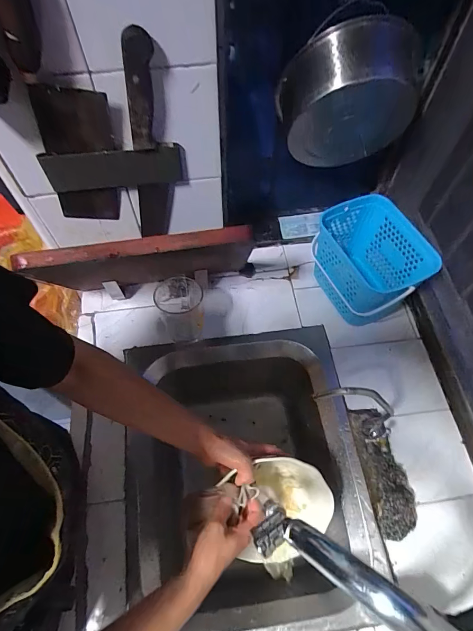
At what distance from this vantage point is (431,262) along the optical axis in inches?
24.46

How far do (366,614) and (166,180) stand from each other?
712 mm

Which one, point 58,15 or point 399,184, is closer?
point 58,15

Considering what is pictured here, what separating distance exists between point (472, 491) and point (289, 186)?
682 millimetres

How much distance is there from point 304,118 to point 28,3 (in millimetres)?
351

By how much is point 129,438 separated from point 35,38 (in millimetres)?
539

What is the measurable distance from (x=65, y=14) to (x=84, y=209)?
240 mm

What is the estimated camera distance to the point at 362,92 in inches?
19.74

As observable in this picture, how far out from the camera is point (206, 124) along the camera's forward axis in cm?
53.0

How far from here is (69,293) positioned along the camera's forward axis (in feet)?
2.371

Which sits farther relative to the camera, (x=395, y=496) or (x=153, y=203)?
(x=153, y=203)

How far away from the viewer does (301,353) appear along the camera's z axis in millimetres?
660

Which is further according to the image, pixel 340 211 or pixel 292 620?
pixel 340 211

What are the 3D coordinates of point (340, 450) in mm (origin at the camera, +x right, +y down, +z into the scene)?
(181, 238, 563)

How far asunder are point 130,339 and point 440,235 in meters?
0.684

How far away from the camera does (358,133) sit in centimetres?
57.4

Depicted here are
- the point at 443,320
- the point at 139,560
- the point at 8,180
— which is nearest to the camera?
the point at 139,560

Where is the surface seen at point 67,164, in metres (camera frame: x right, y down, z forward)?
(-0.239, -0.205, 0.524)

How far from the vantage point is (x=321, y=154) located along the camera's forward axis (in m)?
0.631

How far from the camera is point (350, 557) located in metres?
0.229

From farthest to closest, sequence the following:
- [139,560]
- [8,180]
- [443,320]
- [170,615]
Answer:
[443,320] > [8,180] > [139,560] > [170,615]

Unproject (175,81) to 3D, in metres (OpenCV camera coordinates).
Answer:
(-0.076, -0.282, 0.475)

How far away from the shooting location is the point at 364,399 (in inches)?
23.81
